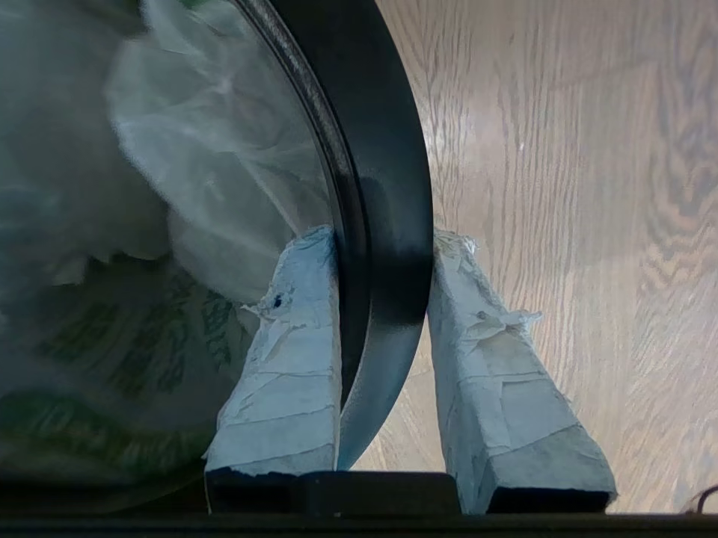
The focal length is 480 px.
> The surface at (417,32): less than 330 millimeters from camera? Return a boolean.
false
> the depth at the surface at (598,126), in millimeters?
~545 millimeters
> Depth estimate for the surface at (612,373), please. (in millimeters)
~720 millimeters
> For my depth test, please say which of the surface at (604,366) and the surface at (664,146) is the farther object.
the surface at (604,366)
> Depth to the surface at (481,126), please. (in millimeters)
~514 millimeters
